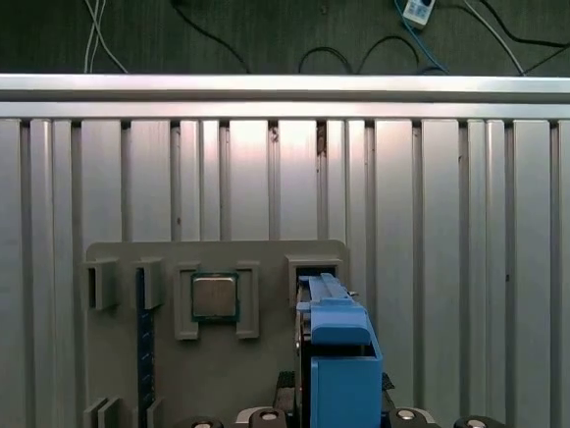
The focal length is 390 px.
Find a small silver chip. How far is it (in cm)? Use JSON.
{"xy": [213, 290], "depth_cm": 29.9}
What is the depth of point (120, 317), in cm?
30.9
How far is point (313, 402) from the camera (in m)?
0.113
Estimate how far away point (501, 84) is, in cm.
32.7
